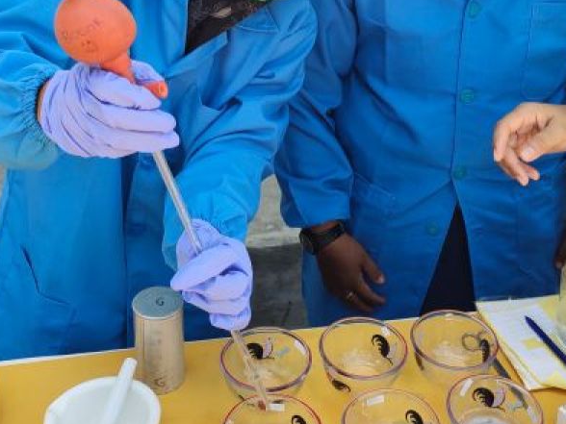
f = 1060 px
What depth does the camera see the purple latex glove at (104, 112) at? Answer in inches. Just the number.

39.1

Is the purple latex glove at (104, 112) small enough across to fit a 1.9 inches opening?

No

